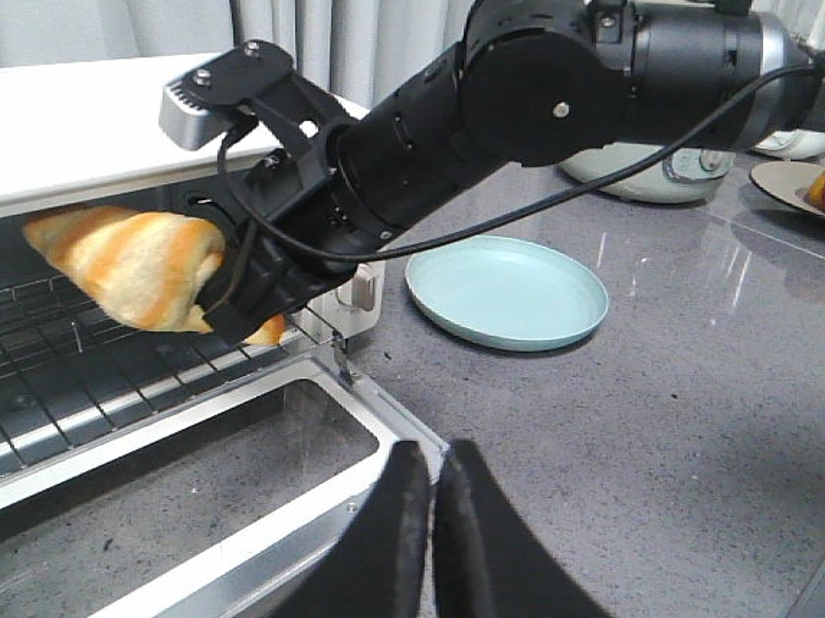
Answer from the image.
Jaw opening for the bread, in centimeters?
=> 6.0 centimeters
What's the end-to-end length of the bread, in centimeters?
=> 9.0 centimeters
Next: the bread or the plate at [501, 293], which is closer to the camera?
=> the bread
